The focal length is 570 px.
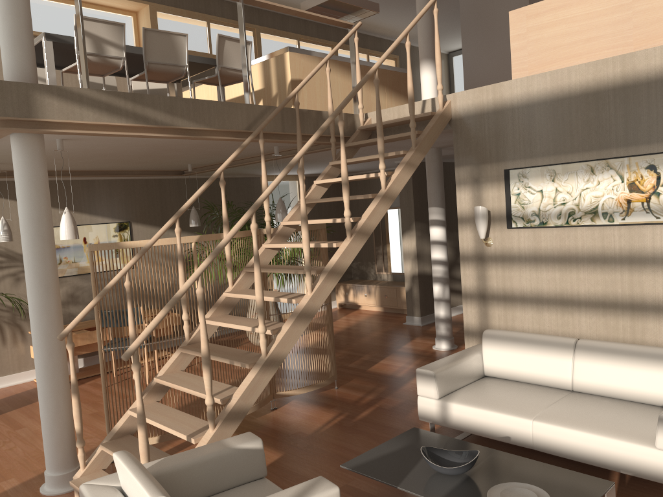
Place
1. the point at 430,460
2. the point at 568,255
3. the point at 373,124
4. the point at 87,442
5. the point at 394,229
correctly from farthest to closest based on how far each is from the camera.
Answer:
the point at 394,229, the point at 373,124, the point at 87,442, the point at 568,255, the point at 430,460

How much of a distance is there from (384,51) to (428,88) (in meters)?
5.13

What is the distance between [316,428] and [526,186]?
258cm

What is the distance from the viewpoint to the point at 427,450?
319 centimetres

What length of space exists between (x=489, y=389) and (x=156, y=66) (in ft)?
13.0

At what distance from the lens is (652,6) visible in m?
4.01

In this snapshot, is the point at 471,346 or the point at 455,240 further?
the point at 455,240

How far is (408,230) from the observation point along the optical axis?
27.4 ft

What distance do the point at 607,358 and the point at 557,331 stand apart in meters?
0.72

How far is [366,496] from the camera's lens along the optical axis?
353 cm

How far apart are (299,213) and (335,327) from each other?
156 inches

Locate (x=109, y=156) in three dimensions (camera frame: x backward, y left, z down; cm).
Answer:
(-590, 229, -95)

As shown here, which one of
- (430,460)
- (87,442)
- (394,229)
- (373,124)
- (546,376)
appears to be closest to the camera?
(430,460)

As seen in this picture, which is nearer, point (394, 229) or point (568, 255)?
point (568, 255)

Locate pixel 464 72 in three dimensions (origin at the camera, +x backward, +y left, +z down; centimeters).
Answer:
(-898, -208, -275)

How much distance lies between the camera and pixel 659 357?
3.62m

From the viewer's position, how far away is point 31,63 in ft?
12.3

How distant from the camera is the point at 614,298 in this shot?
420 centimetres

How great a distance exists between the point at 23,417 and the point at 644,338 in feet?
17.9

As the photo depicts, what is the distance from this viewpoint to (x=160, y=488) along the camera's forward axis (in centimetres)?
224

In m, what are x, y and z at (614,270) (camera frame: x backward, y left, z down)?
(-4.19, -2.06, 0.16)

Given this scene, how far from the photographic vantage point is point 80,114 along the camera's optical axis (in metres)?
3.85

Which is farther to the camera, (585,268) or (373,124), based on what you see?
(373,124)
